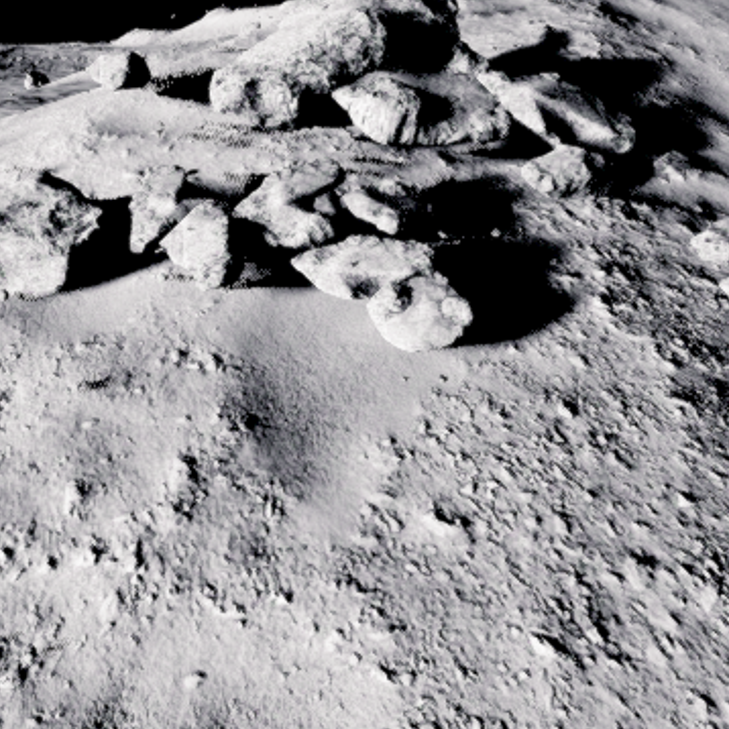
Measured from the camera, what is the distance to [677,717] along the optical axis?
6.56ft

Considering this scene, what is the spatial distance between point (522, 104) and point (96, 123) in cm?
351

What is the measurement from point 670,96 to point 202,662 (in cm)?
622

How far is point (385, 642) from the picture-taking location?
2.24 m

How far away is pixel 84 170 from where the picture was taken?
16.5 feet

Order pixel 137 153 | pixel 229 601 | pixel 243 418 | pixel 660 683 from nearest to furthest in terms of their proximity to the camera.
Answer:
1. pixel 660 683
2. pixel 229 601
3. pixel 243 418
4. pixel 137 153

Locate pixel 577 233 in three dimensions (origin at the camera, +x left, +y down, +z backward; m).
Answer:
(-1.41, -0.87, -4.13)

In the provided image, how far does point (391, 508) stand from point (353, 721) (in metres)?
0.78

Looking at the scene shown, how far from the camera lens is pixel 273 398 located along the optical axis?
3.11 meters

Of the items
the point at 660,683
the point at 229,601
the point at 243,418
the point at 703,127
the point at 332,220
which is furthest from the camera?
the point at 703,127

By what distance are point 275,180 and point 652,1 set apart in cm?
682

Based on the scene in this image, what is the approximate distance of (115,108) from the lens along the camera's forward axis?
19.1 ft

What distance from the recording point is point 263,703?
215cm

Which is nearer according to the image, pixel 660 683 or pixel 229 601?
pixel 660 683

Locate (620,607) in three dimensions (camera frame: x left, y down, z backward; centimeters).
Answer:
(-92, 87, -227)

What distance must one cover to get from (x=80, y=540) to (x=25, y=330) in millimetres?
1492

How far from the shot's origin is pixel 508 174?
15.6 feet

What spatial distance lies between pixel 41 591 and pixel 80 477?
0.50 meters

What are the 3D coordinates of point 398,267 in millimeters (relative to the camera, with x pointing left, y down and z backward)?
(-185, -502, -3334)

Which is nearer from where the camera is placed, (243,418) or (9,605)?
(9,605)

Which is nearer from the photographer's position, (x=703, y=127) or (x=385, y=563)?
(x=385, y=563)

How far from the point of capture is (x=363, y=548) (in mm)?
2502

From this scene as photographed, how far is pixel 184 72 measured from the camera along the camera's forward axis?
6.40 m
